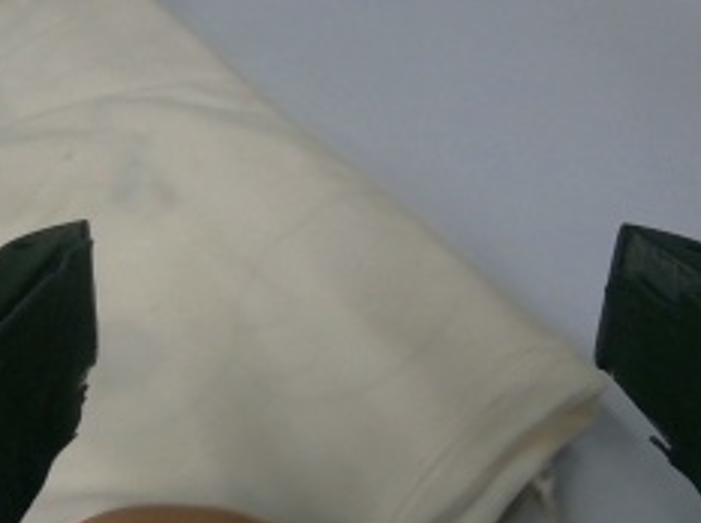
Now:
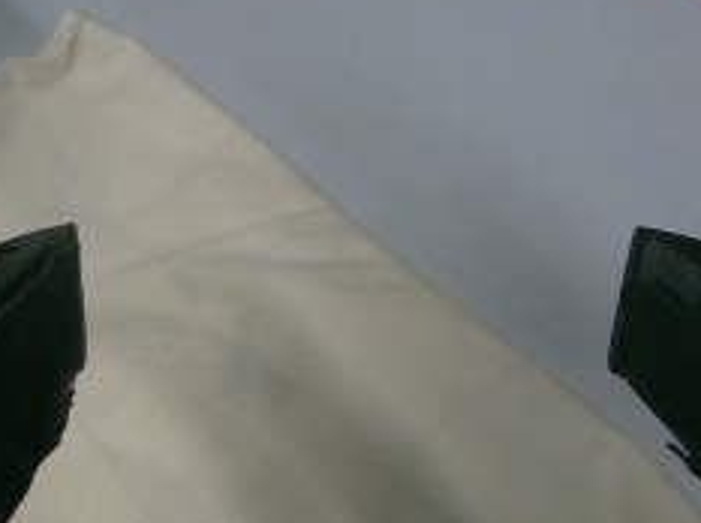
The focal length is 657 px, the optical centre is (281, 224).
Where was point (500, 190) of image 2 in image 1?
[653, 10]
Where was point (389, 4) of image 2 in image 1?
out of view
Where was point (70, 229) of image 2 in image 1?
on the gripper
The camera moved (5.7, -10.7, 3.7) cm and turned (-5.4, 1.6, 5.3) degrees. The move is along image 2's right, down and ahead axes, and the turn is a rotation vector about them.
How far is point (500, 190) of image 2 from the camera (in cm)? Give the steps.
Match in image 1: (653, 10)
Lens distortion: small
With the camera's turn undone = (653, 10) rotated by (5.4, -1.6, -5.3) degrees = (618, -91)
Parallax in y = -91 - 190 = -281 px
Pixels from centre = -91 - 224 = -315 px
Depth = (focal length × move down - pixels from centre × move ahead) / parallax = (657 × (-10.7) - (-315) × 3.7) / (-281) = (-7029.9 - (-1165.5)) / (-281) = -5864.4 / (-281) = 20.9 cm
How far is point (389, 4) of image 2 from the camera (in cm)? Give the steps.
Match in image 1: out of view, so can't triangulate
Depth by eye ≈ 25.6 cm
